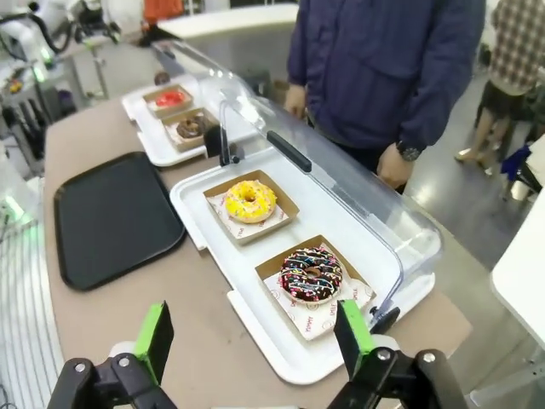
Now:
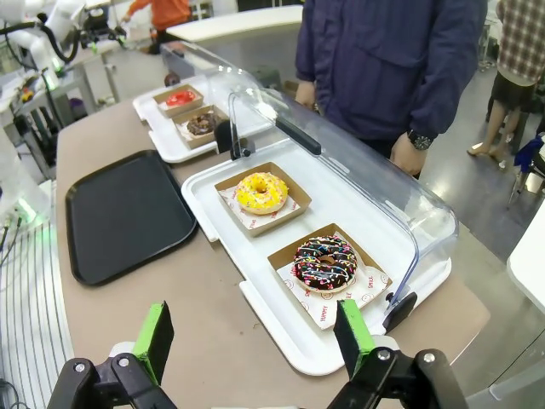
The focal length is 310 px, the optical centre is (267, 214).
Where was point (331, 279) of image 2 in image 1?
[317, 291]
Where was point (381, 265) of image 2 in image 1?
[366, 278]
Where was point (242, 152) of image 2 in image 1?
[231, 158]
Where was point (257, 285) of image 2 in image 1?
[244, 294]
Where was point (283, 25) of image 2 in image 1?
[275, 24]
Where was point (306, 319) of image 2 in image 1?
[292, 330]
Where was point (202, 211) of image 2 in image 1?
[190, 218]
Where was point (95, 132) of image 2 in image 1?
[84, 130]
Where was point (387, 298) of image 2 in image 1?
[371, 312]
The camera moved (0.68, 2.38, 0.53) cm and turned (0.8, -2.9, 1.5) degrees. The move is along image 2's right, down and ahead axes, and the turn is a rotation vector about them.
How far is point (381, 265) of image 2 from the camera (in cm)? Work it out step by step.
In image 1: (366, 278)
Lens distortion: too large to triangulate
Depth ≈ 45.2 cm
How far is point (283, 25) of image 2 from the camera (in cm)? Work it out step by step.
In image 1: (275, 24)
Lens distortion: too large to triangulate
Depth ≈ 144.3 cm
